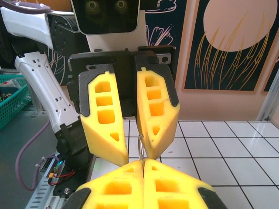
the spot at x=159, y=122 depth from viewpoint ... 108 mm
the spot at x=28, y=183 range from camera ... 441 mm
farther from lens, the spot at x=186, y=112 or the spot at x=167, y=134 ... The spot at x=186, y=112
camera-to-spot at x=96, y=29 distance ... 129 mm
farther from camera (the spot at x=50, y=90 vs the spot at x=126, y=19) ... The spot at x=50, y=90
